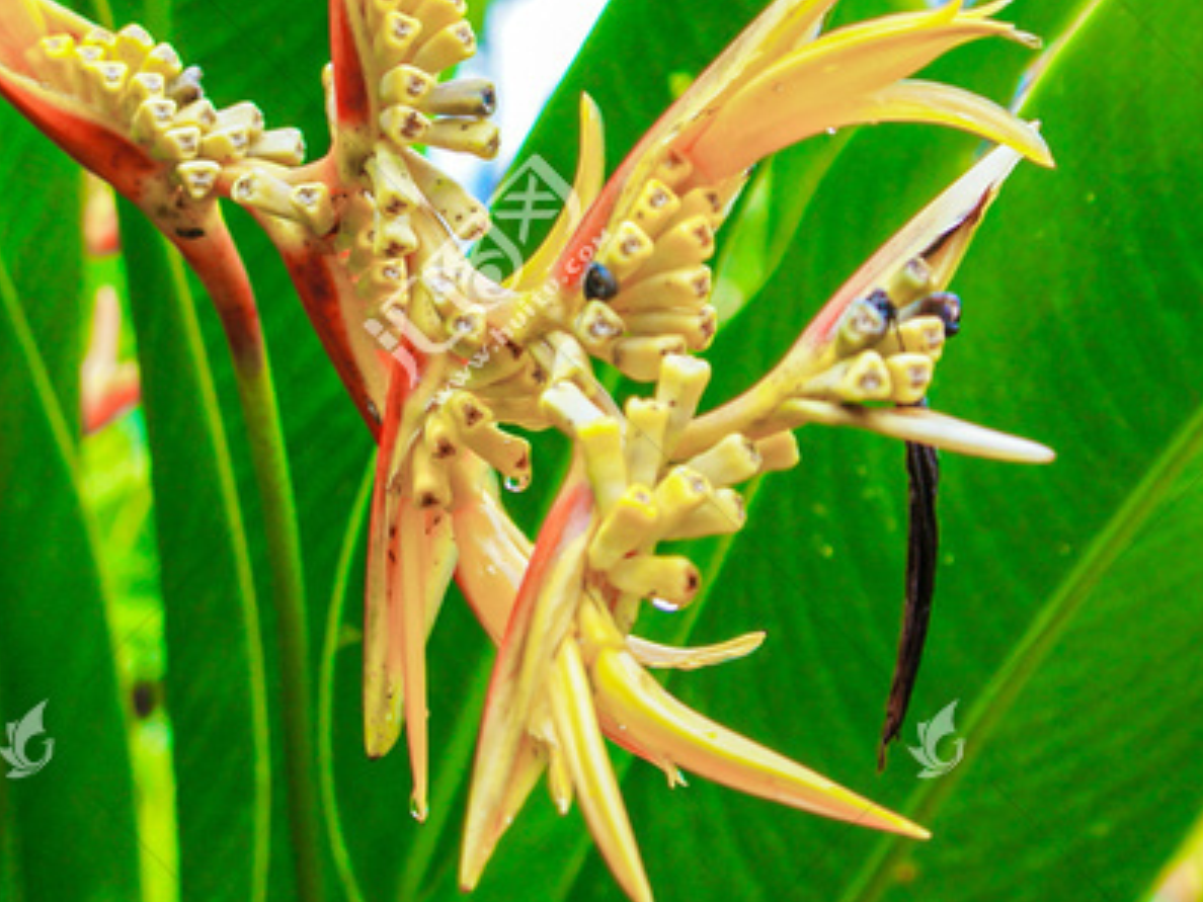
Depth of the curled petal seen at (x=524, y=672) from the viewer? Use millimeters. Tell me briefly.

It's roughly 187 mm from the lens.

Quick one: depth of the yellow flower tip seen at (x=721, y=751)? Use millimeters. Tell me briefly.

I'd estimate 192 mm.

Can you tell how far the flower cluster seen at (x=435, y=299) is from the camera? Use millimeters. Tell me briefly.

206 mm.

